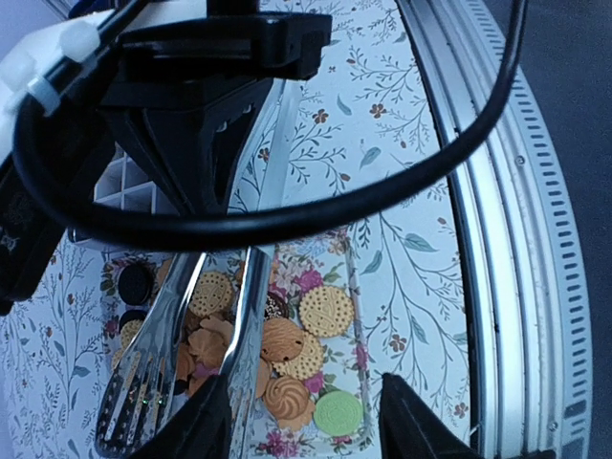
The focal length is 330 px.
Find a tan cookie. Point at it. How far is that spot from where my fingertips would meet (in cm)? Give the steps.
Where the fingertips would meet: at (304, 390), depth ≈ 9.4 cm
Tan cookie: at (326, 308), depth ≈ 27.9 cm
Ahead = object depth - fingertip depth = 27.9 - 9.4 = 18.5 cm
Right of the fingertips ≈ 2.0 cm
Down from the fingertips ≈ 2.1 cm
Total distance = √(ahead² + right² + down²) = √(18.5² + 2.0² + 2.1²) = 18.7 cm
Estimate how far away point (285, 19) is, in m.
0.07
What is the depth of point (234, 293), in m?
0.31
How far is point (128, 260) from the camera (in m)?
0.34
